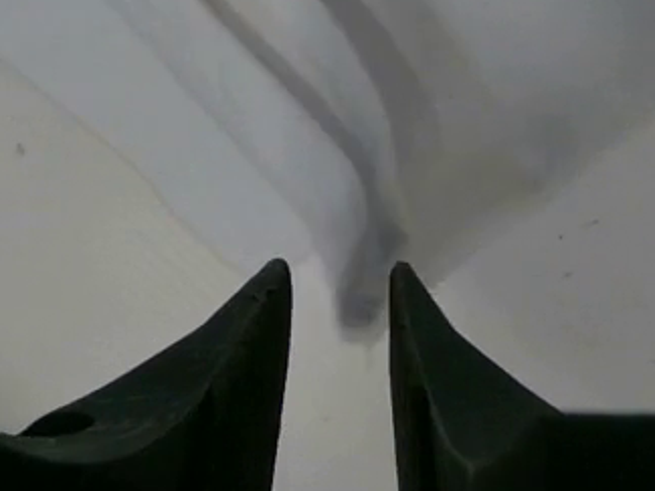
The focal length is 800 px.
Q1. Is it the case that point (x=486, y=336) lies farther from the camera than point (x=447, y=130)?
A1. Yes.

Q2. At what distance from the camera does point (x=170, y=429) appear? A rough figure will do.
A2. Around 8 centimeters.

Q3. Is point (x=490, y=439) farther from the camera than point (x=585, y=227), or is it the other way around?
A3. Point (x=585, y=227).

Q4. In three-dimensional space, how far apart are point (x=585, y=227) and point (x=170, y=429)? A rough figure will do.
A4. Around 19 centimeters.

